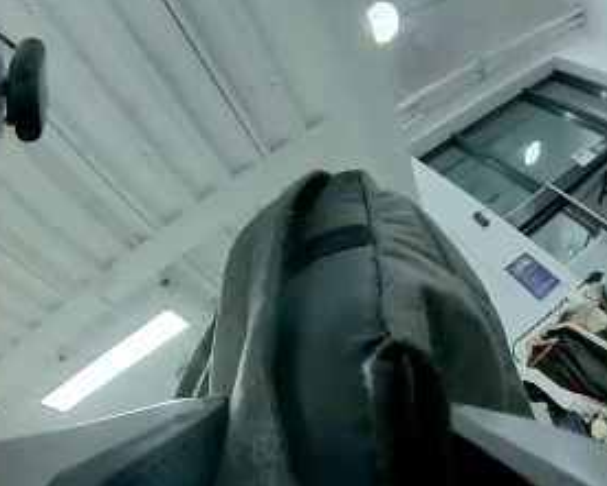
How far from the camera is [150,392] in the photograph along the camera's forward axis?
2.60 metres

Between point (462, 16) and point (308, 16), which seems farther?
point (462, 16)

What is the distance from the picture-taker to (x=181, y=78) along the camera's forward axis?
1.48 metres

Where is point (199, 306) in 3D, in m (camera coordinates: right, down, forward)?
(-0.746, 0.457, 2.316)

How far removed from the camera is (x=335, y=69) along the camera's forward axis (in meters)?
1.71

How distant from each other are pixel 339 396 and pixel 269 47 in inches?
70.18

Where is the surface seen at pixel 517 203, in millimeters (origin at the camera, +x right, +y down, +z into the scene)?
(2576, -461, 3518)

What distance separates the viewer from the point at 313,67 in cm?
166.6

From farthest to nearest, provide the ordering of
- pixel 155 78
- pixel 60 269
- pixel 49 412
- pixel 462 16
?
pixel 462 16 > pixel 49 412 > pixel 60 269 > pixel 155 78

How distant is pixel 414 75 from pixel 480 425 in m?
3.98

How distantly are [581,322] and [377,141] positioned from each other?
196.0 cm

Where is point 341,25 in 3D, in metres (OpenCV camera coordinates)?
(0.196, -1.174, 1.573)

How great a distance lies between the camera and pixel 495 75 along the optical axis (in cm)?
367.8

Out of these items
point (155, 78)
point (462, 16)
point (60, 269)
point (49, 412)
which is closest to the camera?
point (155, 78)

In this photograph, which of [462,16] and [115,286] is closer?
[115,286]

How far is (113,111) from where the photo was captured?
144.1 cm

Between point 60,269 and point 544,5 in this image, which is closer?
point 60,269

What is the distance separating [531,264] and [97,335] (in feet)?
11.75

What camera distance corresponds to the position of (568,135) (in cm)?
349.4

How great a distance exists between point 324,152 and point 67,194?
148.4cm

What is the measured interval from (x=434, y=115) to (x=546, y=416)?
349.5 cm

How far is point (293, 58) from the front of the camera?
160.6 centimetres

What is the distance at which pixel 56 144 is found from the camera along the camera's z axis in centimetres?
140.6
